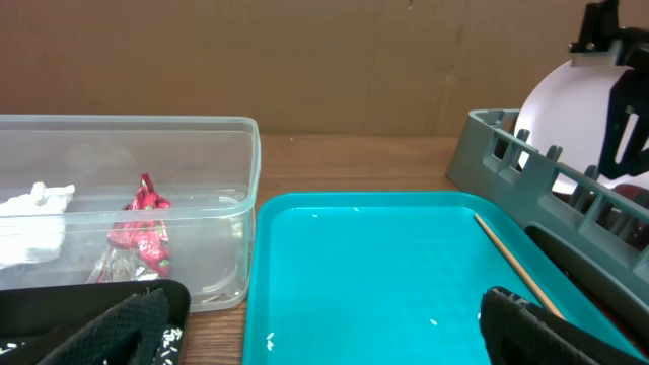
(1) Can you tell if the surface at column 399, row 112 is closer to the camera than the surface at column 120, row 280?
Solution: Nope
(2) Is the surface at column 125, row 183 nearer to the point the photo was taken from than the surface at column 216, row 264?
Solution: Nope
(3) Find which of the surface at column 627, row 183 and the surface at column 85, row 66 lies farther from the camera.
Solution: surface at column 85, row 66
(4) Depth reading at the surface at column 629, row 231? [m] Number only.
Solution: 0.293
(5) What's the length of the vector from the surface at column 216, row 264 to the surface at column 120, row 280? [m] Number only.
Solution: 0.071
